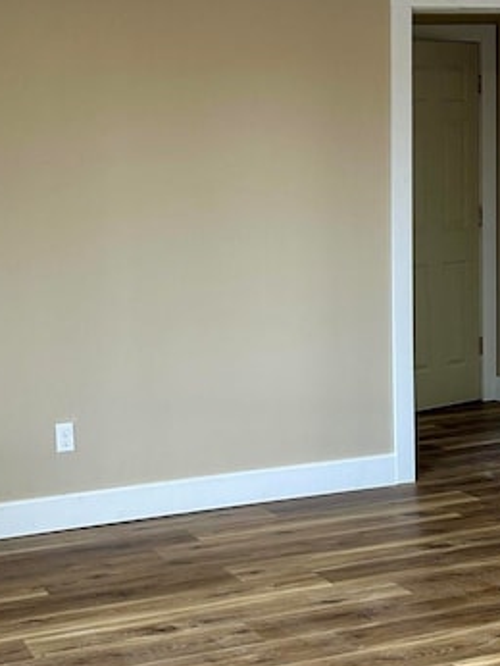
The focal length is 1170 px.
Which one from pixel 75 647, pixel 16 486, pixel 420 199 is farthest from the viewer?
pixel 420 199

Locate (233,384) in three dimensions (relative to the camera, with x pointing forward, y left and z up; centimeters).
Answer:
(510, 7, -22)

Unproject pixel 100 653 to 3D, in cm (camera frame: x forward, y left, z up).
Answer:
(353, 46, -98)

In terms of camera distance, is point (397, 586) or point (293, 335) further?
point (293, 335)

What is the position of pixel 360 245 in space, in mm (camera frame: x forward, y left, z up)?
(5288, -492, 390)

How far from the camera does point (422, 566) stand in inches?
168

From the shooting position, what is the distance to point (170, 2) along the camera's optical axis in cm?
485

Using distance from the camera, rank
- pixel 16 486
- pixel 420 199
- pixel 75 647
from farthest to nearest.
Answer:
1. pixel 420 199
2. pixel 16 486
3. pixel 75 647

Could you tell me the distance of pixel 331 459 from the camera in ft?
17.5

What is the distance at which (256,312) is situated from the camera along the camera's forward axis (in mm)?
5116

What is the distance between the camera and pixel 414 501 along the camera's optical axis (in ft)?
16.9

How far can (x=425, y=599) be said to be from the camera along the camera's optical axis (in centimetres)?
393

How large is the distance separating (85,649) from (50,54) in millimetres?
2370

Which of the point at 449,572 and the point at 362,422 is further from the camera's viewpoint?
the point at 362,422

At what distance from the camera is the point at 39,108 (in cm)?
466

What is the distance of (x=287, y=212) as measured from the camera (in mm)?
5122

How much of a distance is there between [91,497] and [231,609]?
118 cm

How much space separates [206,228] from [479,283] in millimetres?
2756

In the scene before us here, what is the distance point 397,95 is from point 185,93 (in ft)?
3.23

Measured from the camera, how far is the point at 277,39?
5.03 metres

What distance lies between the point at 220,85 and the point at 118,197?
652 mm

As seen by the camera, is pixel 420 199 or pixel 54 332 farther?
pixel 420 199

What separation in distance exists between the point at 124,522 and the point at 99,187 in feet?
4.61
